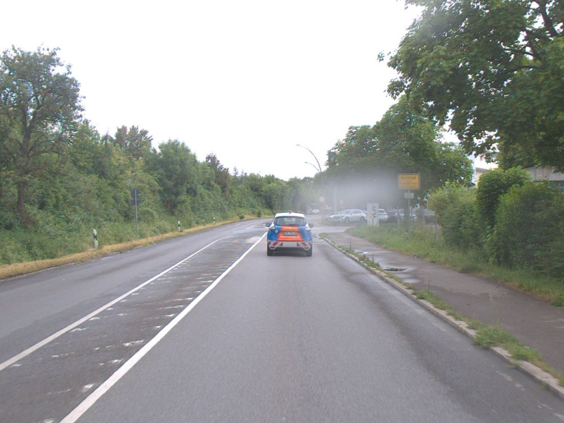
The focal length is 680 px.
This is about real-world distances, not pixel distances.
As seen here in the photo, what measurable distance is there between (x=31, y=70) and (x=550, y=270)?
847 inches

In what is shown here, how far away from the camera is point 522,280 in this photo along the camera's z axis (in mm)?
13452

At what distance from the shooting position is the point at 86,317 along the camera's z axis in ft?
34.9

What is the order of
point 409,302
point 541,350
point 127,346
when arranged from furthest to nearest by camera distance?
point 409,302
point 127,346
point 541,350

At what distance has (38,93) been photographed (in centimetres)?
2665

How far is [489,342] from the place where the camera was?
7.96m

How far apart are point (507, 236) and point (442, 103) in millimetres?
6181

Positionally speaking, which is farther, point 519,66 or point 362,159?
point 362,159

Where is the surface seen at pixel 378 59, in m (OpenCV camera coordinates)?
(2.17, -3.25, 15.17)

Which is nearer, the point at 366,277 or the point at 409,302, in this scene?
the point at 409,302

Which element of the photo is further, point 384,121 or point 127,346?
point 384,121

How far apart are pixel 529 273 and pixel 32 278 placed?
1309cm

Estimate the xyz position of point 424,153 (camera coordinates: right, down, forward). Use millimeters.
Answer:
(11486, -4484, 54434)

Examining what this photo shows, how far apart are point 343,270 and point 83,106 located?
1502 centimetres

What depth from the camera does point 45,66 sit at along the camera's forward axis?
88.5 ft

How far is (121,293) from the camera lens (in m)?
13.8

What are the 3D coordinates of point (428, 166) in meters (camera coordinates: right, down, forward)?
(11.69, -3.40, 53.93)

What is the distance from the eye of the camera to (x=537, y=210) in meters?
16.1

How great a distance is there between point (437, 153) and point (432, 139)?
1304 mm

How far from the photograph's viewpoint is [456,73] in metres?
14.3

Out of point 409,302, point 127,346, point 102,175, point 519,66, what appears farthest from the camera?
point 102,175

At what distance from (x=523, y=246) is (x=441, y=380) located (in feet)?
39.0

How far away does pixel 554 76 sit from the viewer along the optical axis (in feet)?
40.1
